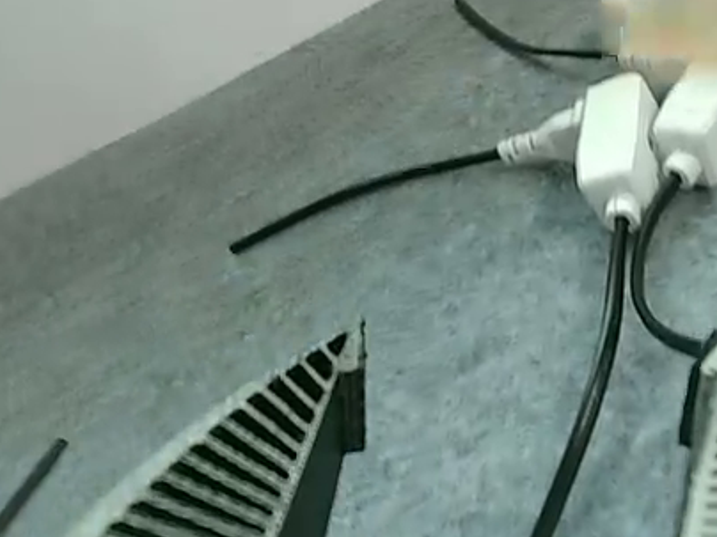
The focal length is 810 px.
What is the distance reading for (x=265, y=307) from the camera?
302 millimetres

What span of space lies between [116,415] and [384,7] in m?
0.267

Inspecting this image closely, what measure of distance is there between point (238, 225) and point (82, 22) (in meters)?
0.213

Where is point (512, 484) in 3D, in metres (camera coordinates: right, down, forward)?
(0.041, 0.057, 0.218)

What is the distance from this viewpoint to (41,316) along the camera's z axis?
0.361 m

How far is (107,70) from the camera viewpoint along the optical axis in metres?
0.497

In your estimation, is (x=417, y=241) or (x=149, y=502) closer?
(x=149, y=502)

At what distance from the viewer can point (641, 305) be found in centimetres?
22.9

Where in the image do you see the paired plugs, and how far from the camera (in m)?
(616, 139), 0.254 m

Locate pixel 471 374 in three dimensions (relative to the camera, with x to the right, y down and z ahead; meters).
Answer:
(0.034, 0.032, 0.245)

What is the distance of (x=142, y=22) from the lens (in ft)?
1.597

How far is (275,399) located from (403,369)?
0.148m

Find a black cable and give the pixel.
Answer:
(581, 440)

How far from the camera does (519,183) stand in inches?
11.49

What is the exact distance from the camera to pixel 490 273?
0.267 metres

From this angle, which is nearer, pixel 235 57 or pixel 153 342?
pixel 153 342

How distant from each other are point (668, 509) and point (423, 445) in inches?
2.70

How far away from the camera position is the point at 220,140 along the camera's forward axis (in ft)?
1.341

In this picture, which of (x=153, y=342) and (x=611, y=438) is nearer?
(x=611, y=438)
